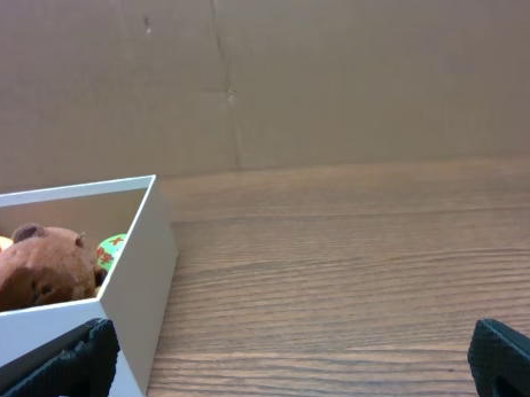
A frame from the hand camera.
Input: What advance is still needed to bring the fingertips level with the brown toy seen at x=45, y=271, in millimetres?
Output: 129 millimetres
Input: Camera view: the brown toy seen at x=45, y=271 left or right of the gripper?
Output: left
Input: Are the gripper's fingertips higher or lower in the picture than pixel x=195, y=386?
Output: higher
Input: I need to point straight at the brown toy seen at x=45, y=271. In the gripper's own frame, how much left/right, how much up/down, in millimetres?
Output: left by 160 millimetres and down by 69 millimetres
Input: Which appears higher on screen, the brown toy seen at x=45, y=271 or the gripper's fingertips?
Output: the brown toy seen at x=45, y=271
